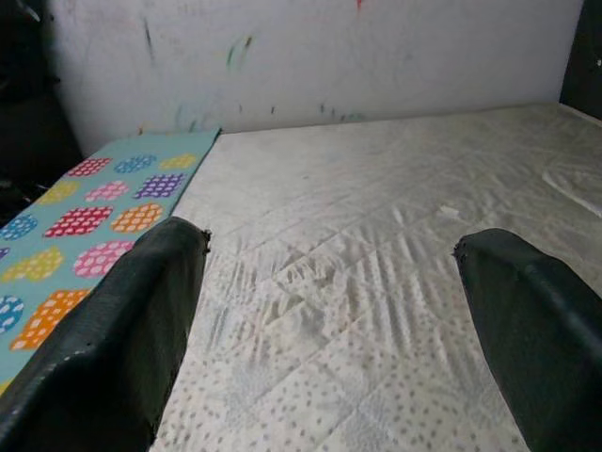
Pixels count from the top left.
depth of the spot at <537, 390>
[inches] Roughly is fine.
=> 3in.
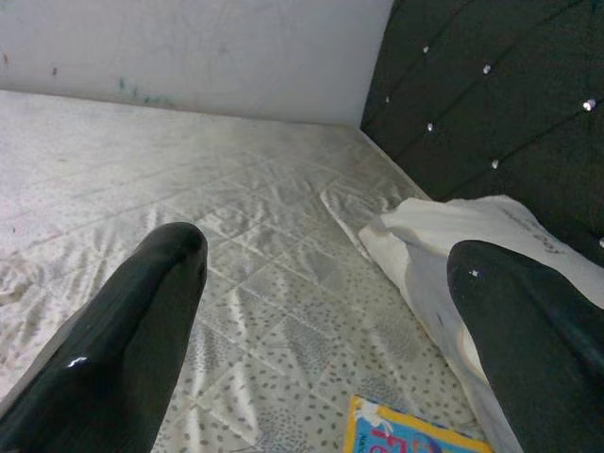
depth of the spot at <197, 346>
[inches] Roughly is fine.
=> 20in.
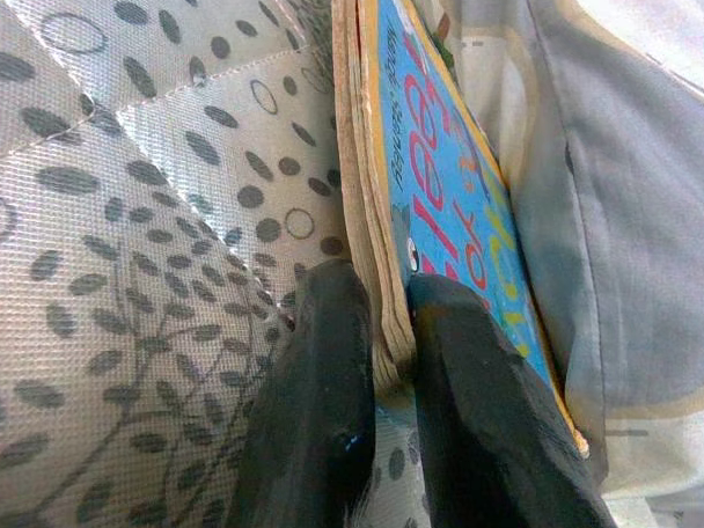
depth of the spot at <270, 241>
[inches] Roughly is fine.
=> 4in.
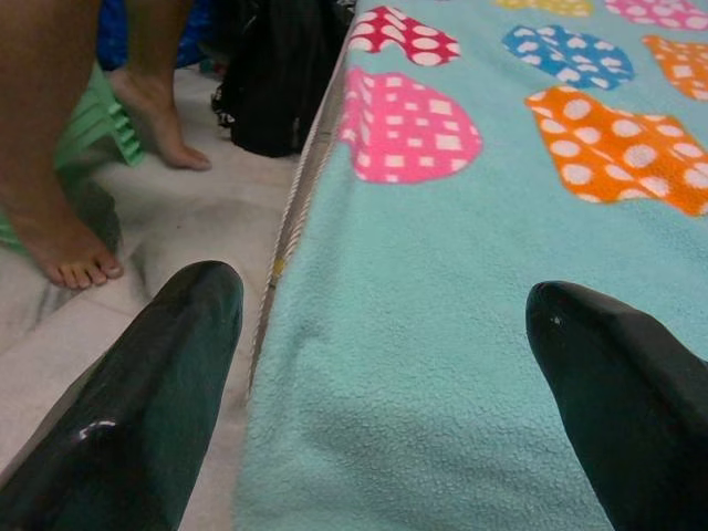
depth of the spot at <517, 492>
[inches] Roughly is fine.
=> 7in.
